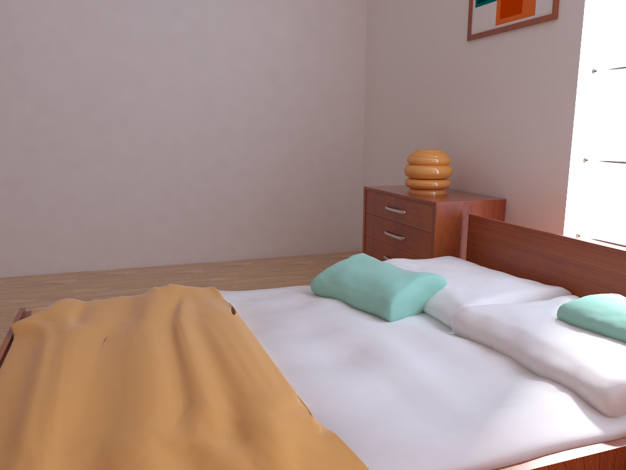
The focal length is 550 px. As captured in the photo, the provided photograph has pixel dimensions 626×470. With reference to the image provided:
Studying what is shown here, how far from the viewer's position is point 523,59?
261 centimetres

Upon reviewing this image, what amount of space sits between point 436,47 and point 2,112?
2706mm

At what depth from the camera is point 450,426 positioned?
122 centimetres

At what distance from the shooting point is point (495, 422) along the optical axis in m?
1.21

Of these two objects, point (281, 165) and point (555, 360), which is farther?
point (281, 165)

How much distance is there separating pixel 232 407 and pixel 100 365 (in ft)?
1.54

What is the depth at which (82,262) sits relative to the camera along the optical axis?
3.74m

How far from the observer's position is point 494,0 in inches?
109

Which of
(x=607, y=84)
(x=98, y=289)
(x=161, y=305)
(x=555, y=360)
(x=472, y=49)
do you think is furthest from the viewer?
(x=98, y=289)

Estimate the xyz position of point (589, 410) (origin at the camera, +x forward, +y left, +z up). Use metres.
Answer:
(1.28, -0.65, -0.41)

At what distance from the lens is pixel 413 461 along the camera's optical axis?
109cm

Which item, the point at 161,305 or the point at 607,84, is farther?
the point at 607,84

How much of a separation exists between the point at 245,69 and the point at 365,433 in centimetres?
321

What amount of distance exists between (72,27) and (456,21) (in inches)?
93.2

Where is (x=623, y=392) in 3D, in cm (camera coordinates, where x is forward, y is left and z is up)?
(127, -72, -36)

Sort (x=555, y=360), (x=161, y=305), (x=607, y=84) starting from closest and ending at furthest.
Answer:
(x=555, y=360) < (x=161, y=305) < (x=607, y=84)

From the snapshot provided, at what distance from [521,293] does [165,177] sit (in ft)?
8.64

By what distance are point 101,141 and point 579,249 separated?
2.97 metres

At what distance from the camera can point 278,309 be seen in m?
2.00

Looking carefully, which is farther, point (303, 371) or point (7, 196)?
point (7, 196)

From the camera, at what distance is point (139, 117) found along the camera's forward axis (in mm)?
3705

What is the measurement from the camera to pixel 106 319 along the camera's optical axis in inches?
72.5

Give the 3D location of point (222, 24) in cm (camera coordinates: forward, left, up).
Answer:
(378, 62, 145)
